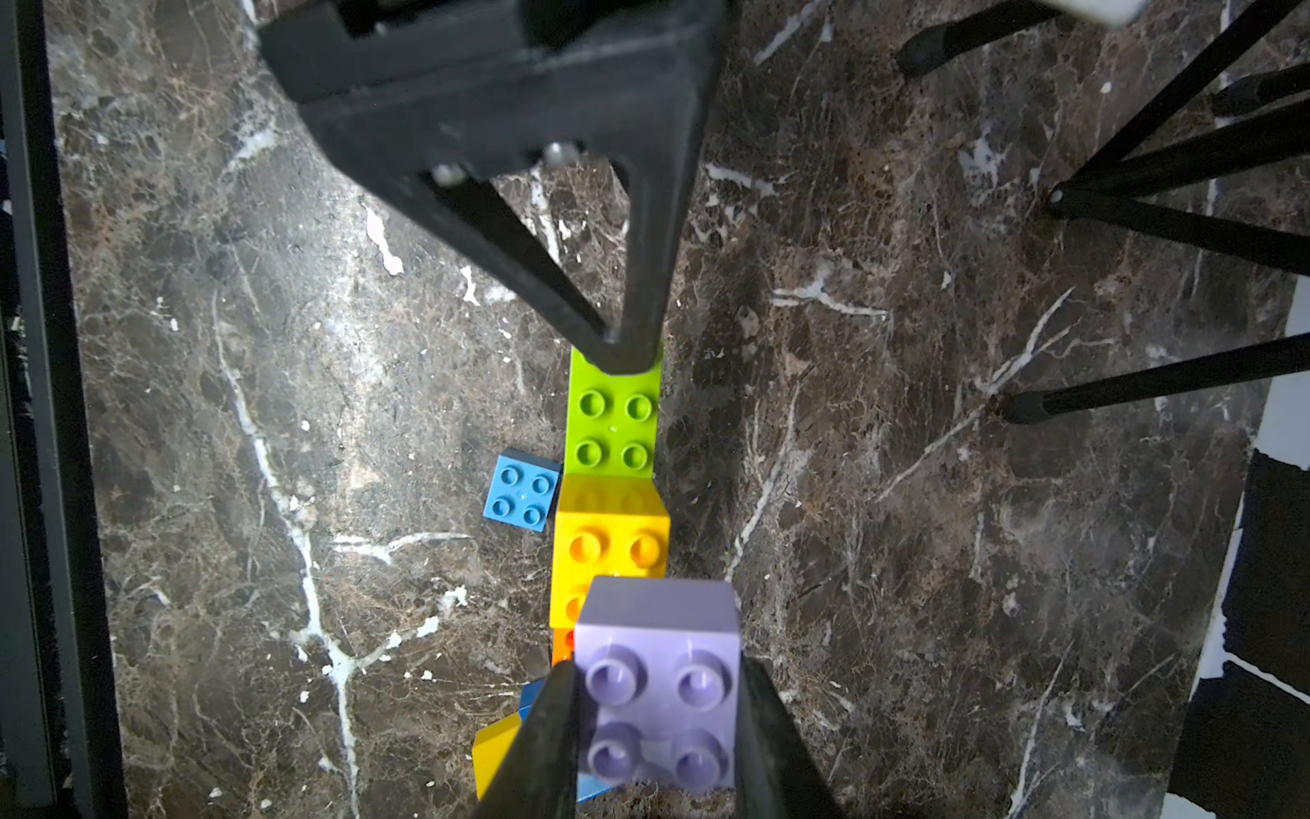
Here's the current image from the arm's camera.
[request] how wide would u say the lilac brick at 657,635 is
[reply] roughly 1.1 in
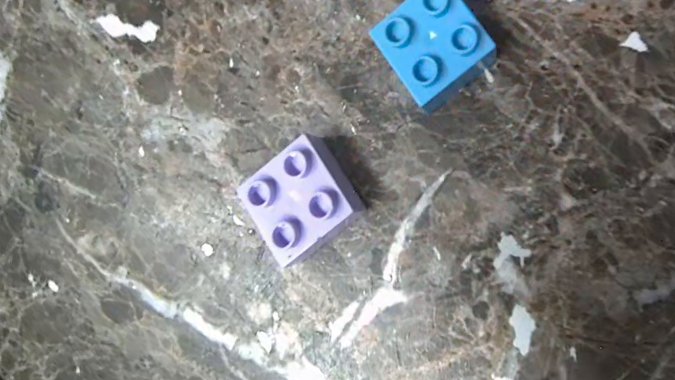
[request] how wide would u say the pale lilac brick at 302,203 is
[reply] roughly 1.4 in
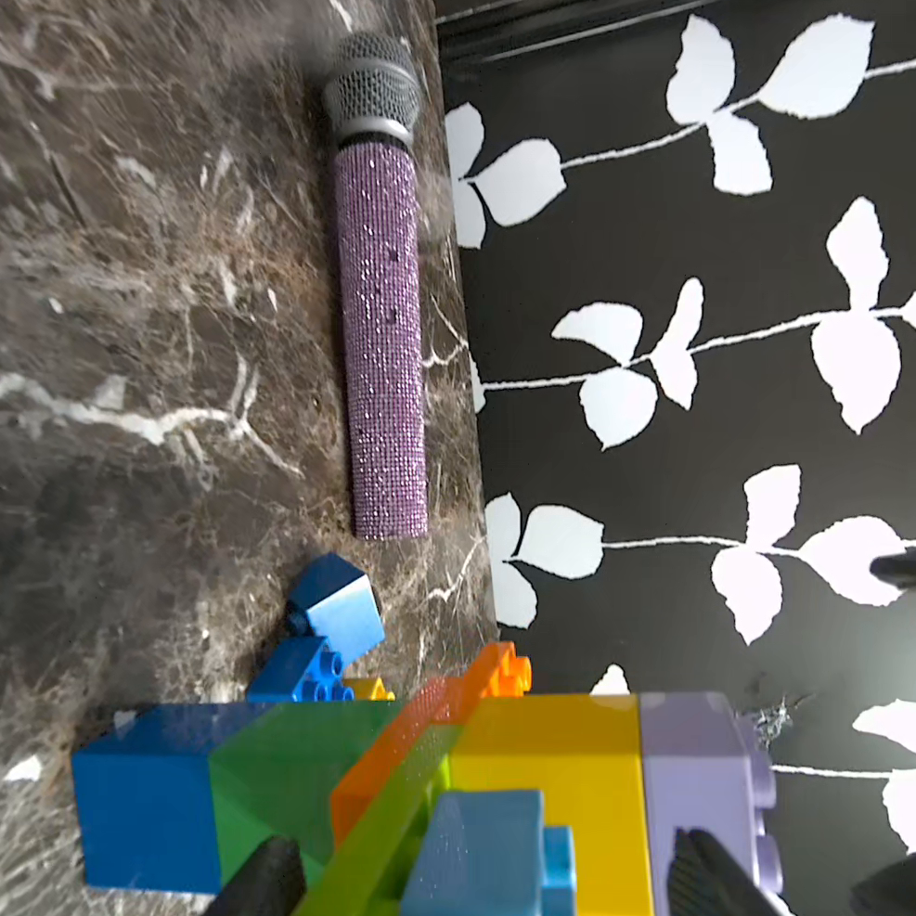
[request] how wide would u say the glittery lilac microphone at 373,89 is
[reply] roughly 1.5 in
